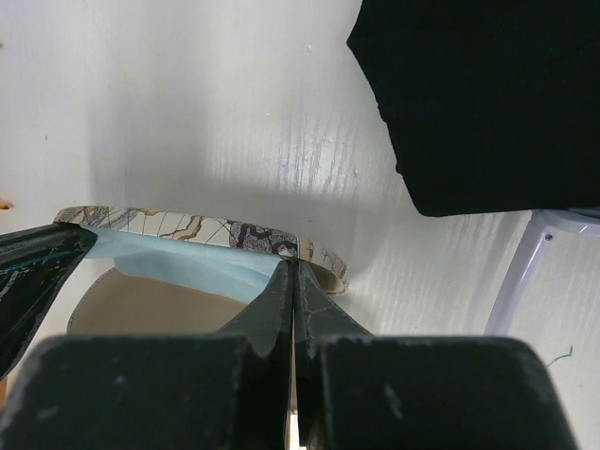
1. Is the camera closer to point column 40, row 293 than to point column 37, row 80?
Yes
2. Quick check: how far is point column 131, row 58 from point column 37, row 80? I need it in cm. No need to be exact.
8
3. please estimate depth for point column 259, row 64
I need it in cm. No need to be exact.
18
